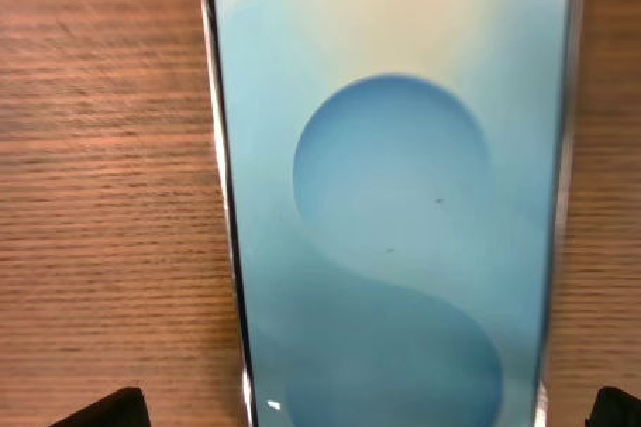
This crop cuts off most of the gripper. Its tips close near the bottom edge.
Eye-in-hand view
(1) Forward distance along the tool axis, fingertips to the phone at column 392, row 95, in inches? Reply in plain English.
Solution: To be level with the phone at column 392, row 95, the gripper must still advance 1.0 inches.
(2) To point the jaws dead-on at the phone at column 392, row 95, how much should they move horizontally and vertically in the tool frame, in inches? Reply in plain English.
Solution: Aligning the claw with the phone at column 392, row 95 in gripper coordinates takes 0.2 inches to the right and 2.4 inches up.
